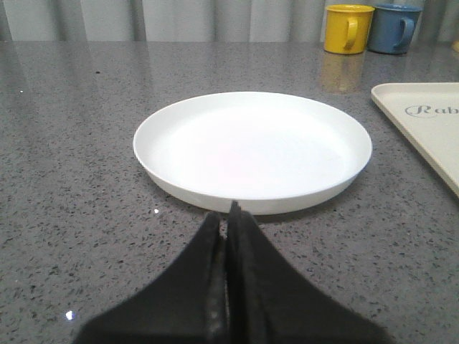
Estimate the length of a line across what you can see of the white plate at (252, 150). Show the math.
True size ≈ 16.6 cm
Edge pixels: (134, 153), (371, 153)
Size in pixels = 371 - 134 = 237 px
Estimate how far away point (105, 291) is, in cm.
17.0
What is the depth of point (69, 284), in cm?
17.4
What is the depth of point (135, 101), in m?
0.400
